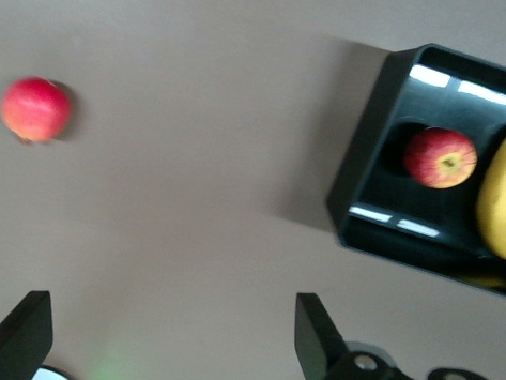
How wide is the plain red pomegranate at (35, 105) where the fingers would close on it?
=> 3.1 inches
